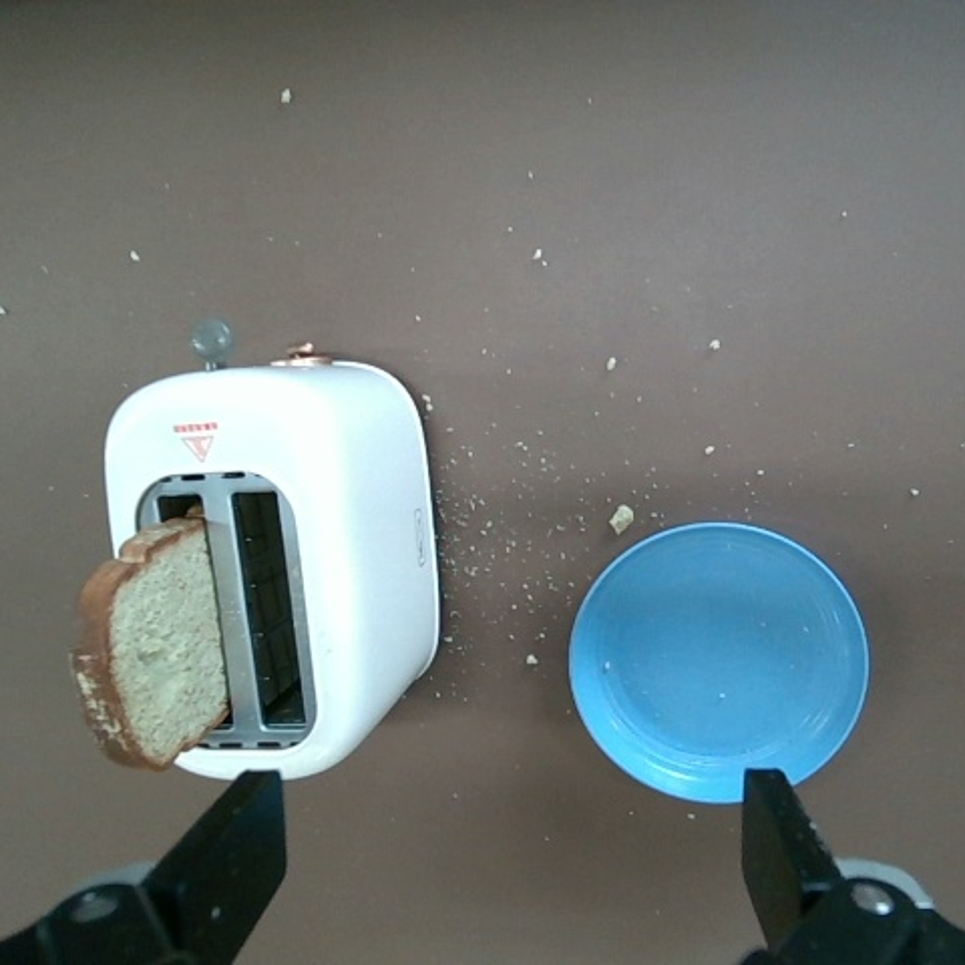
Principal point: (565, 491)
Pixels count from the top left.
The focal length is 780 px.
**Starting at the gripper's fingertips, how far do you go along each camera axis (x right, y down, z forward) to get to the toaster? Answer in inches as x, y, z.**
(-4.8, -3.2, 8.7)

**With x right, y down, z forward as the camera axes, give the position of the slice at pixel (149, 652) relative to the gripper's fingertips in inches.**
(-7.1, 0.5, 7.5)

